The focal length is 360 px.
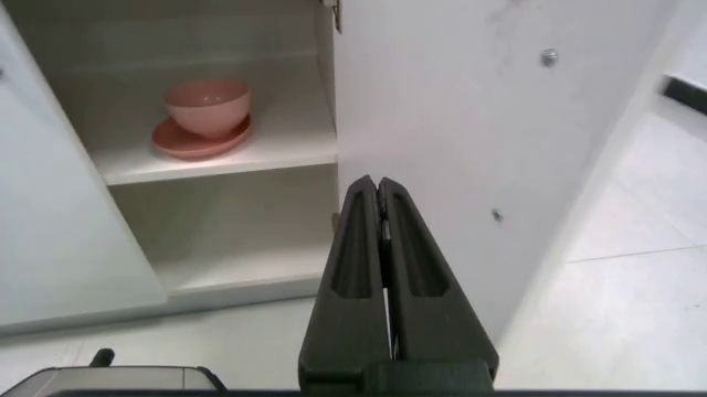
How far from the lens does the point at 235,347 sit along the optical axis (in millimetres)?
726

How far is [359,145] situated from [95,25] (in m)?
0.733

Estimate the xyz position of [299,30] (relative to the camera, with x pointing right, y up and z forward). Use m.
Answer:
(-0.133, 0.424, 0.871)

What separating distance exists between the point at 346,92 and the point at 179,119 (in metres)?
0.283

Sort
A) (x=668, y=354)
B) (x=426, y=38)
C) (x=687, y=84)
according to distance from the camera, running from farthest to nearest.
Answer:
(x=687, y=84) > (x=668, y=354) > (x=426, y=38)

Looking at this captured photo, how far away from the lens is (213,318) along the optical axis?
0.772m

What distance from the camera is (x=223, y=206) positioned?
0.843 meters

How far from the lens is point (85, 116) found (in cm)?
66.0

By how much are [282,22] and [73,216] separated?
60.8 centimetres

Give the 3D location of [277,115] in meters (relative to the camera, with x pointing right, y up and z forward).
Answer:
(-0.137, 0.158, 0.644)

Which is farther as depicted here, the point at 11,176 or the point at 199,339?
the point at 199,339

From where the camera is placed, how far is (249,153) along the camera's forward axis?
22.38 inches

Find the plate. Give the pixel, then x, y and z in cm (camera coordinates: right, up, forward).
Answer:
(198, 139), at (-25.1, 10.3, 57.4)

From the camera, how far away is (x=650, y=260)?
0.871m

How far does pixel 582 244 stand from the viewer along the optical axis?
2.971 ft

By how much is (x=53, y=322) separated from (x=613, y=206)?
1407 millimetres

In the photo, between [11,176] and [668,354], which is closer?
[11,176]

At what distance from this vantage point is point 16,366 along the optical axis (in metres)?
0.711

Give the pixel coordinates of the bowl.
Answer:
[207, 105]
